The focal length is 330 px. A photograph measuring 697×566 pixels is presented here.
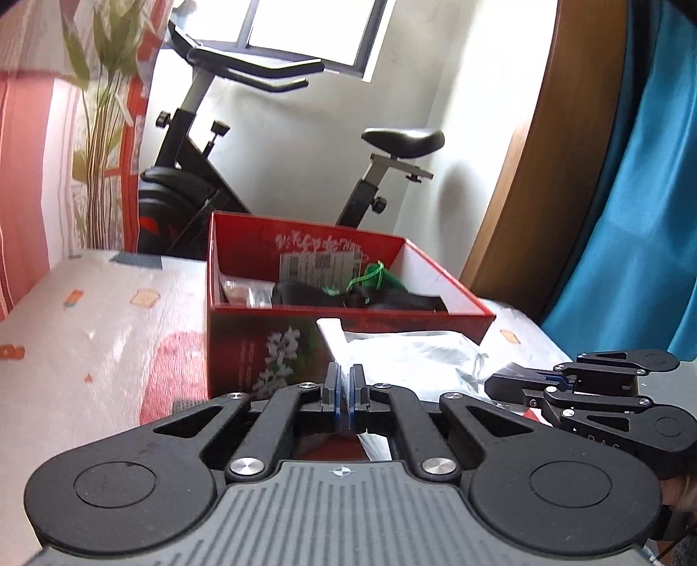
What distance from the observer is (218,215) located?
0.41 m

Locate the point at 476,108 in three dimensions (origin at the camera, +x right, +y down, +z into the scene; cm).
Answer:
(41.4, -57.4, 83.1)

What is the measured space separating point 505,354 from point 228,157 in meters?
1.09

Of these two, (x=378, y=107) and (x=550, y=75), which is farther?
(x=378, y=107)

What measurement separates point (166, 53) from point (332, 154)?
2.524 feet

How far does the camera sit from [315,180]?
46.45 inches

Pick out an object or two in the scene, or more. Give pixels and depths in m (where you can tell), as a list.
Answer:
- pale patterned sheet (87, 330): 0.316 m
- blue cloth (631, 217)
- red box (244, 343): 0.252 m

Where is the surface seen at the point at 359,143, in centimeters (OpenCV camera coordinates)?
(6.3, -56.3, 113.9)

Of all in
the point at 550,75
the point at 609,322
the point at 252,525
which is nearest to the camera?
the point at 252,525

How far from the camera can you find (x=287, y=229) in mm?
452

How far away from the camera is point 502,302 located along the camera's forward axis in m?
0.78

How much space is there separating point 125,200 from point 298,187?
2.222 feet

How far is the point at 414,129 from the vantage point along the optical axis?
0.85m

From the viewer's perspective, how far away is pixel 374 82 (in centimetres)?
103.4

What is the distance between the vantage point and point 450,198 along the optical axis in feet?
3.12

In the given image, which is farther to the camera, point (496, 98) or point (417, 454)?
point (496, 98)

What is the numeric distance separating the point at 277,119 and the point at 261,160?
0.17 m

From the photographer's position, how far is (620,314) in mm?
446
